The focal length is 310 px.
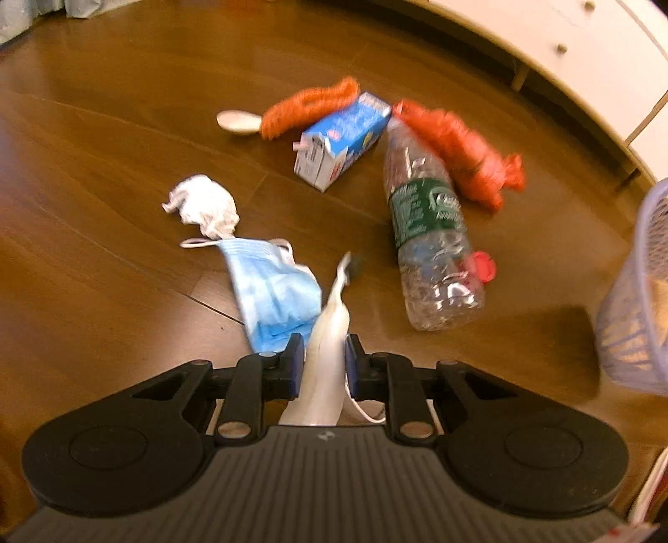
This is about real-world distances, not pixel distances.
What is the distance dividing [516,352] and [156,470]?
12.81 inches

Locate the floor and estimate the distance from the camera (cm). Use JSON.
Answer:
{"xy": [105, 146], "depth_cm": 26.9}

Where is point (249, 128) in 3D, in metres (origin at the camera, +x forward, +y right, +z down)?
(0.296, -0.077, -0.139)

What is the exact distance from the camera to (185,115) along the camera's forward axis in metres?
0.31

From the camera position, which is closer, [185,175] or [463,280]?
[463,280]

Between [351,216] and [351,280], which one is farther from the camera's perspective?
[351,216]

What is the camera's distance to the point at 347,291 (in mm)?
255

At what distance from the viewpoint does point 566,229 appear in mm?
382

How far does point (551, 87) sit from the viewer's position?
0.65 m

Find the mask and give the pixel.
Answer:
(272,288)

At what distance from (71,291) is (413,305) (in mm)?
281

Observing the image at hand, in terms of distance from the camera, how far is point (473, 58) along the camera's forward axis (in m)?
0.62

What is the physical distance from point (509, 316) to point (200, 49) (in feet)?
1.89

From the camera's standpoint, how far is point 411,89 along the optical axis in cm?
44.0

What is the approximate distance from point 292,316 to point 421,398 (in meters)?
0.12

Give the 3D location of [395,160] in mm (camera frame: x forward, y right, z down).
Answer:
(273, 67, -95)

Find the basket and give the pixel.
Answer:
(635, 301)

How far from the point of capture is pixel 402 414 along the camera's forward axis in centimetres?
6.5

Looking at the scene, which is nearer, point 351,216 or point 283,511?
point 283,511

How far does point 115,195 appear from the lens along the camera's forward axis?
24.6cm
